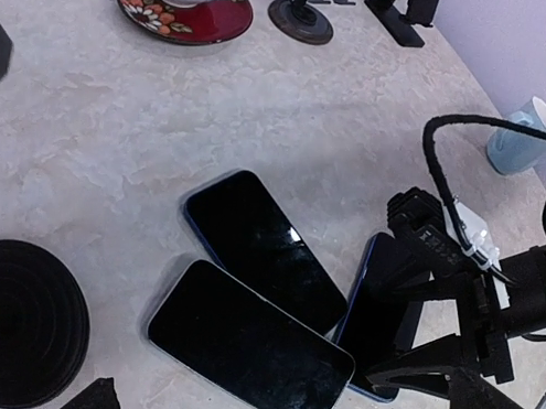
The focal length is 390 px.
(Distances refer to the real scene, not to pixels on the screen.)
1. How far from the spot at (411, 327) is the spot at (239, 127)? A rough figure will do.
24 cm
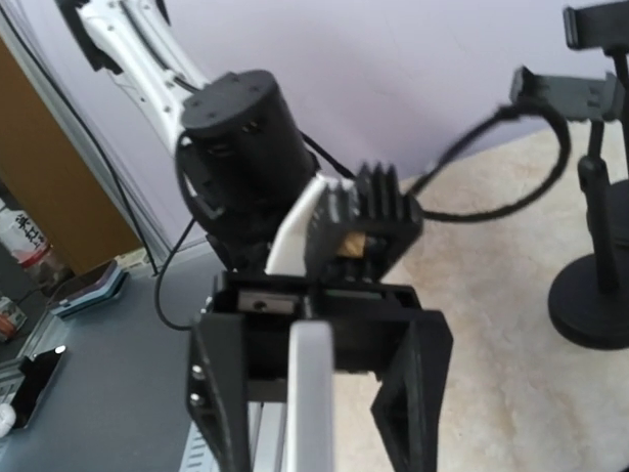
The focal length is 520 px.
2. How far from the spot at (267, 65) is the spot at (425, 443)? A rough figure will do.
63 cm
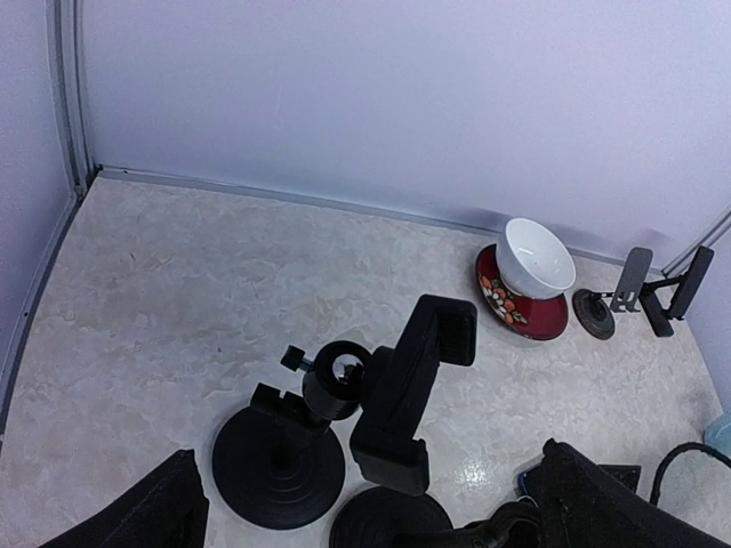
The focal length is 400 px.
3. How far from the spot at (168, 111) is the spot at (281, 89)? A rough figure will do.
14 cm
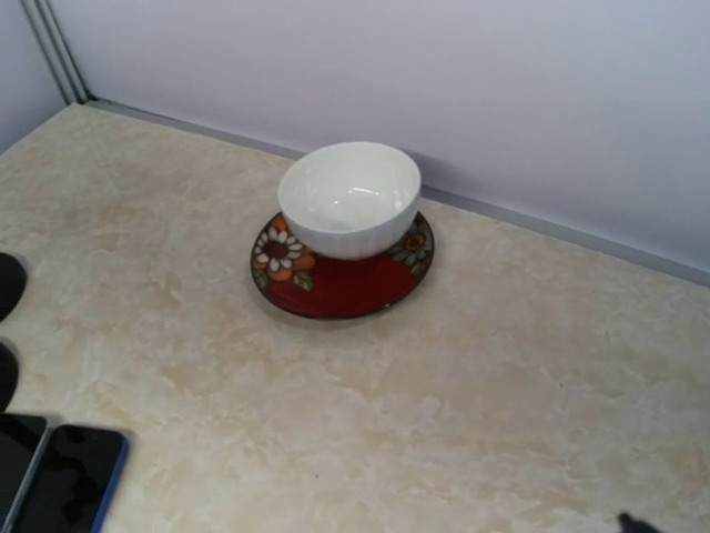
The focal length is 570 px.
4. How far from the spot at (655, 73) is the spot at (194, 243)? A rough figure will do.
43 cm
